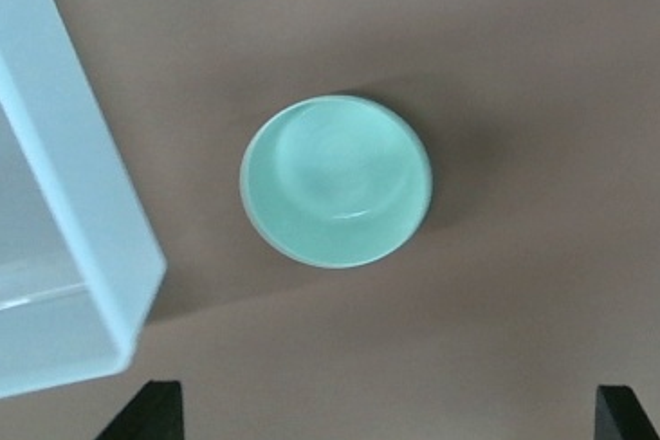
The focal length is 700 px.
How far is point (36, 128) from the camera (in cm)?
38.5
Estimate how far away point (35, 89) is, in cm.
39.5
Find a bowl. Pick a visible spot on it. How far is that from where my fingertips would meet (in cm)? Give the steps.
Where the fingertips would meet: at (392, 396), depth ≈ 16.4 cm
Bowl: at (336, 170), depth ≈ 49.6 cm
Ahead = object depth − fingertip depth = 49.6 − 16.4 = 33.2 cm
Right of the fingertips ≈ -6.1 cm
Down from the fingertips ≈ -3.5 cm
Distance = √(ahead² + right² + down²) = √(33.2² + (-6.1)² + (-3.5)²) = 33.9 cm
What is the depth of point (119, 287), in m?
0.432
